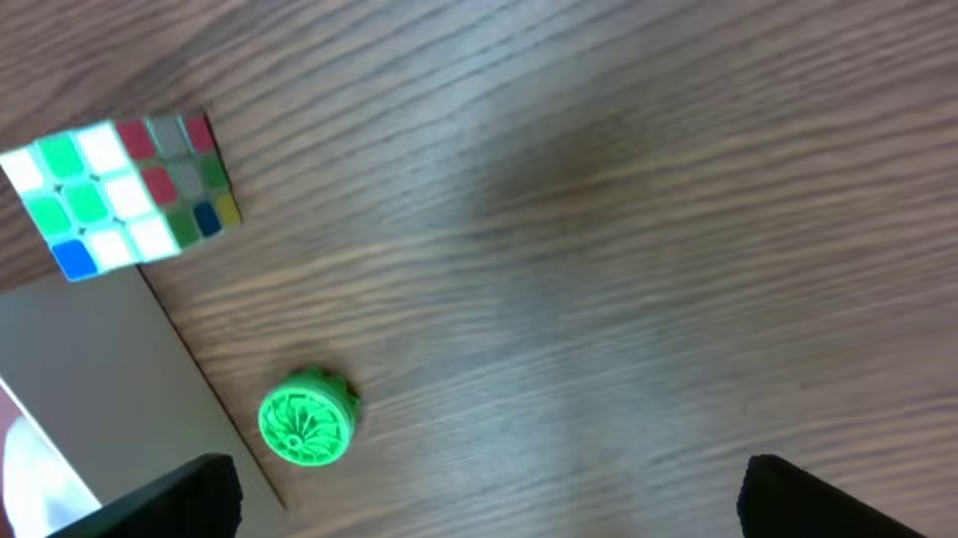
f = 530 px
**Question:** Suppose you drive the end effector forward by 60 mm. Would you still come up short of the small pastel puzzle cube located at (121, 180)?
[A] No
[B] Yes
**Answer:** B

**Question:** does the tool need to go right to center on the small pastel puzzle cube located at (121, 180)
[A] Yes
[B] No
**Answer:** B

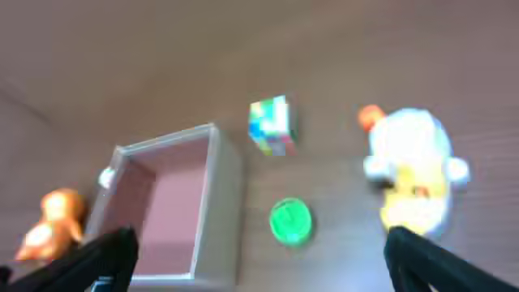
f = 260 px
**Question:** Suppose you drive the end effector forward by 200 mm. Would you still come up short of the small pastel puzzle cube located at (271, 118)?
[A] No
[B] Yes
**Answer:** B

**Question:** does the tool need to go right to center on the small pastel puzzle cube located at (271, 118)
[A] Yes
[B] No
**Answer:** A

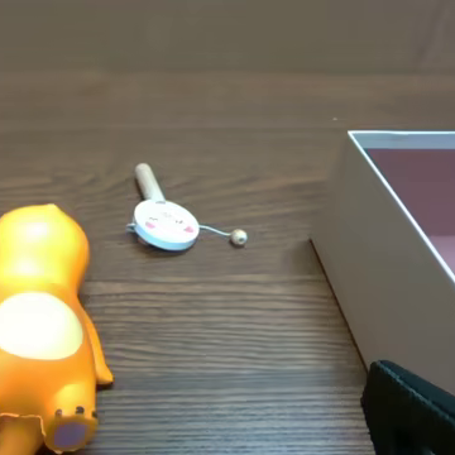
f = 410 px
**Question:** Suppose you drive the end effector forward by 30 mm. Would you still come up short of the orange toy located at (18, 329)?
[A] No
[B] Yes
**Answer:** B

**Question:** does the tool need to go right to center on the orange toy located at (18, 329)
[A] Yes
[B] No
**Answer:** B

